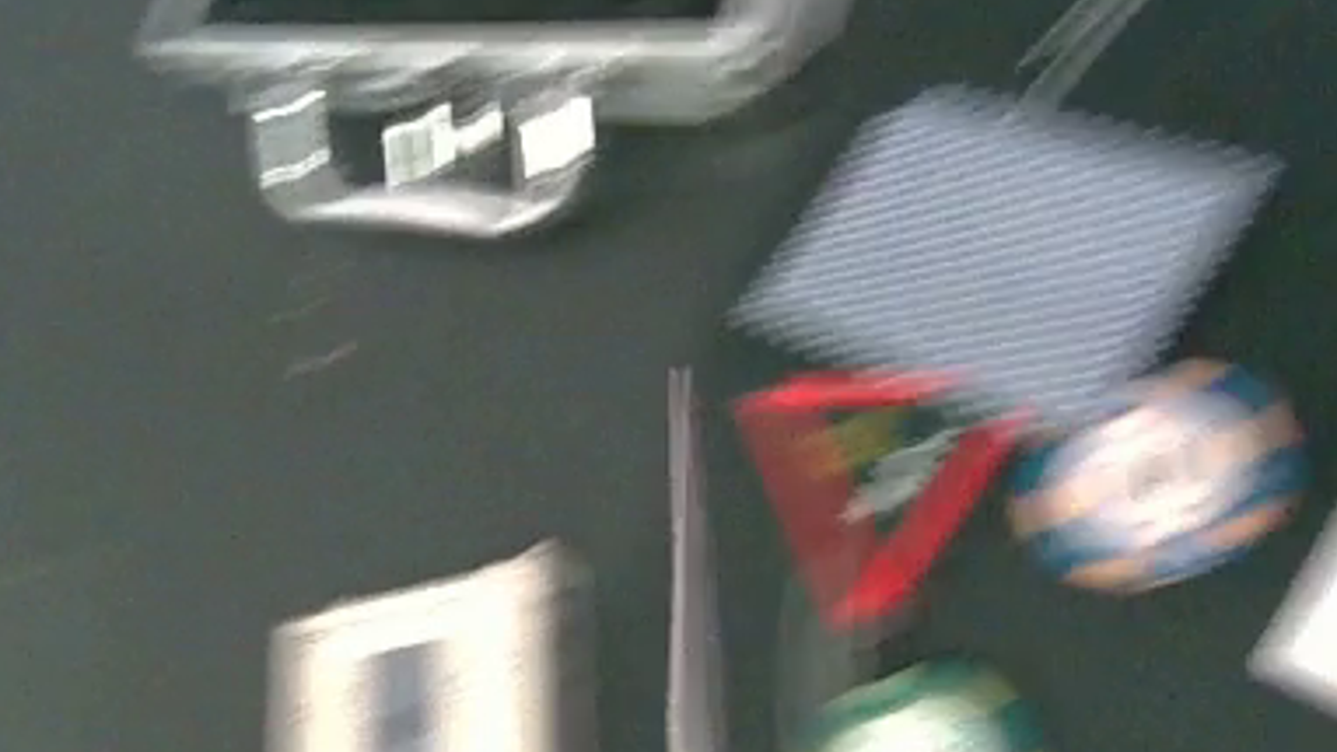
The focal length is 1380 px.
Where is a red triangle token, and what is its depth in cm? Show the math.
Location: (873, 480)
Edges: (784, 520), (1016, 421)
Size in the image = sqrt((1016 - 784)^2 + (520 - 421)^2) = 252 px
Physical size: about 5.4 cm
Distance from the camera = focal length * physical size / size in the image = 1380 * 5.4 / 252 = 29.6 cm
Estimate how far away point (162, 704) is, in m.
0.37
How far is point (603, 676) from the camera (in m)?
0.31
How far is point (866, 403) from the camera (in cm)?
29.5
